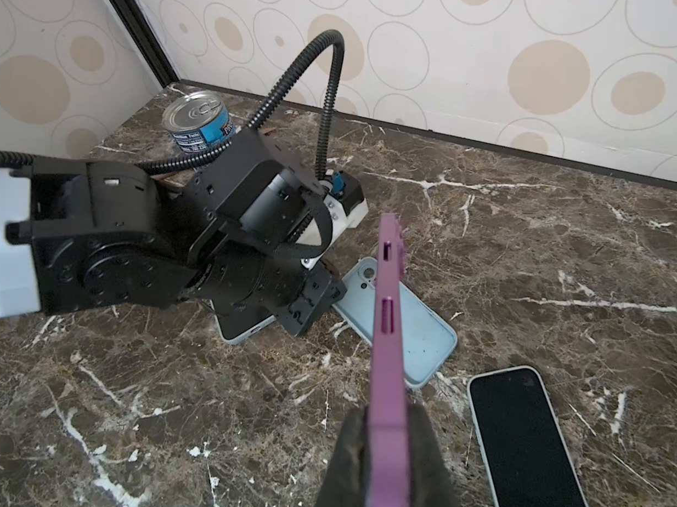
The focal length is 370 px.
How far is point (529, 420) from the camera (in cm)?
34.5
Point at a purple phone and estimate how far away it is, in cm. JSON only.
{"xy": [384, 323], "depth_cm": 10.7}
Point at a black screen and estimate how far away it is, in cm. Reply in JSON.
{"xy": [526, 454], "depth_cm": 33.0}
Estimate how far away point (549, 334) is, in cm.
39.8
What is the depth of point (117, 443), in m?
0.37
